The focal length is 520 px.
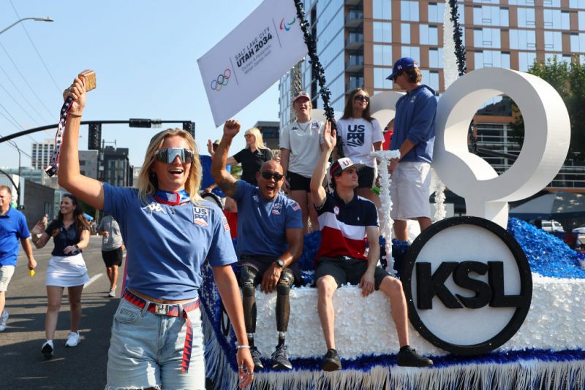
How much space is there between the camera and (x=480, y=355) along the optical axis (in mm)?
3955

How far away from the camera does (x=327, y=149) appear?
4.41 metres

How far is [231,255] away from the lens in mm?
2512

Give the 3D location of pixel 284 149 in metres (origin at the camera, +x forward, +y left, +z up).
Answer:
(5.72, 0.09, 0.51)

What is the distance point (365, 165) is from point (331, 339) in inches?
88.8

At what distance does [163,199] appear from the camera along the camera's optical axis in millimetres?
2396

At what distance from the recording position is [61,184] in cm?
220

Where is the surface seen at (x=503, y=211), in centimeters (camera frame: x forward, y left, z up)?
(480, -196, -15)

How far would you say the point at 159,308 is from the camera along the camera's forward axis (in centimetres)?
220

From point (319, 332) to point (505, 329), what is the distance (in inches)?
58.4

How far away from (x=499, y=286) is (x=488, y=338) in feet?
1.36

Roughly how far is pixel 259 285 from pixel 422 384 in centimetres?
138

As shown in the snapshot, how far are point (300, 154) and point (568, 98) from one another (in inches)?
1105

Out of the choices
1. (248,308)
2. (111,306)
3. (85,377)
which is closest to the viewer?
(248,308)

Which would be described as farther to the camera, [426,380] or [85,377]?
[85,377]

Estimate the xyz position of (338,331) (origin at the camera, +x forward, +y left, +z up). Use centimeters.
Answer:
(373, -34, -99)

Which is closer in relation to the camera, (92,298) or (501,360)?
(501,360)

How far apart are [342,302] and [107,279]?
10.4 metres

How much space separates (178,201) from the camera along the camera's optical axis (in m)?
2.40

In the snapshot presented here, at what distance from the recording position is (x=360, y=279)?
3930 mm

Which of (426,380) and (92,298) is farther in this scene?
(92,298)

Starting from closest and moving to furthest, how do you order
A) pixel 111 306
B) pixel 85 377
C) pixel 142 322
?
pixel 142 322 < pixel 85 377 < pixel 111 306

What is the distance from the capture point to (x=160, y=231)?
2289mm
